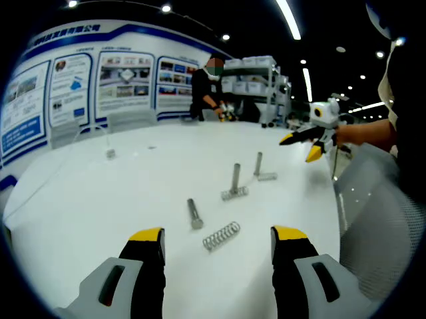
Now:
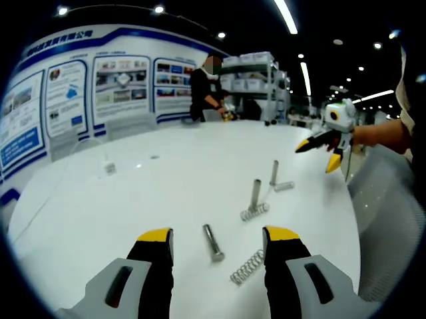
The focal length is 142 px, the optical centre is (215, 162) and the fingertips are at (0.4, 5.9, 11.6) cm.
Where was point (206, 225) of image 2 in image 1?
[189, 199]
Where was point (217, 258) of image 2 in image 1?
[197, 225]
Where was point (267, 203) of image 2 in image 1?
[247, 187]
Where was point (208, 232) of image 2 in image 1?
[190, 204]
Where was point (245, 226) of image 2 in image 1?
[224, 205]
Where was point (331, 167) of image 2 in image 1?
[311, 157]
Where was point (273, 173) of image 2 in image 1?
[257, 164]
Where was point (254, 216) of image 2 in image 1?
[234, 198]
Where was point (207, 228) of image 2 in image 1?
[191, 201]
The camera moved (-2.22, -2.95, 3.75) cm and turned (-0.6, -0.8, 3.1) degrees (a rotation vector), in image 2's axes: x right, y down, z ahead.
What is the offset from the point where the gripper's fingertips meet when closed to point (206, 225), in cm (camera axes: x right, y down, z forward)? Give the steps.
In image 1: (189, 199)
Lens distortion: too large to triangulate
Depth by eye ≈ 18.8 cm
Right of the camera ≈ -1.3 cm
Down from the camera ≈ 9.0 cm
Offset = (right, down, depth) - fingertips = (-1.3, 9.0, 18.8) - (0.4, 5.9, 11.6) = (-1.7, 3.1, 7.2) cm
Would the fingertips close on that exact spot? no
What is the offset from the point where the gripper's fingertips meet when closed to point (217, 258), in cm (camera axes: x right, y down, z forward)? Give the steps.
In image 1: (197, 225)
Lens distortion: too large to triangulate
Depth by eye ≈ 14.5 cm
Right of the camera ≈ 0.3 cm
Down from the camera ≈ 11.7 cm
Offset = (right, down, depth) - fingertips = (0.3, 11.7, 14.5) - (0.4, 5.9, 11.6) = (-0.1, 5.8, 2.9) cm
Would the fingertips close on that exact spot? no
